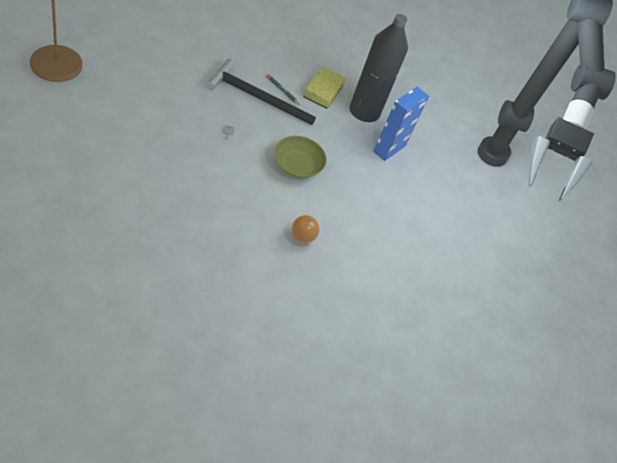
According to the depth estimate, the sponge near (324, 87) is 2.05 m from the camera.
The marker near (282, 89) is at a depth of 2.04 m.
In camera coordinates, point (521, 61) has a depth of 2.36 m.
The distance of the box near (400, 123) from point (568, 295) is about 0.58 m.
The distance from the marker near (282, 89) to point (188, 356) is 0.82 m.
